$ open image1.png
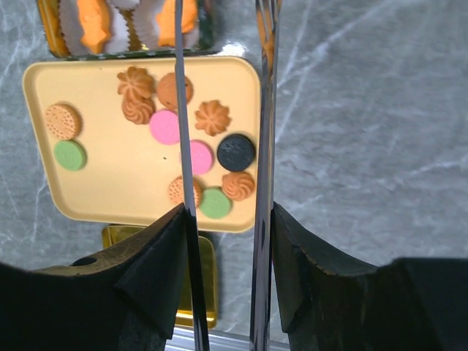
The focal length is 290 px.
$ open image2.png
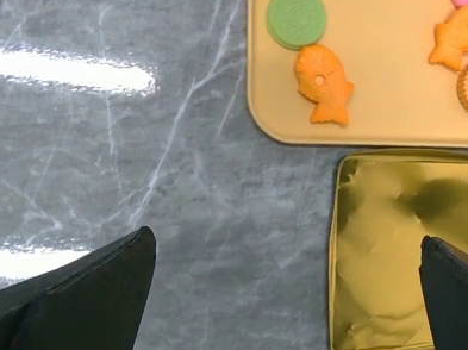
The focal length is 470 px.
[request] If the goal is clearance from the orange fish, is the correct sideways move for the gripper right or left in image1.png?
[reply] Right
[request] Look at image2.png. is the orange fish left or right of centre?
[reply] Right
